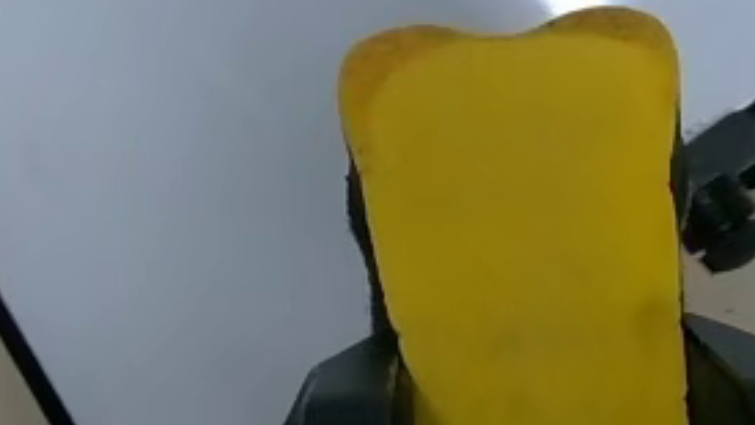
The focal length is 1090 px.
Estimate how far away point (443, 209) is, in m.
0.090
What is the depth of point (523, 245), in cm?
8.8
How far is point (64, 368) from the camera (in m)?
0.214
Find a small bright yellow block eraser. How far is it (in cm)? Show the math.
Position in the image: (509, 152)
Endpoints: (416, 397), (685, 378)
Span in pixels = sqrt((685 - 416)^2 + (397 - 378)^2) = 270 px
Real span ≈ 2.1 cm
Distance = focal length * real span / span in pixels = 1090 * 2.1 / 270 = 8.5 cm
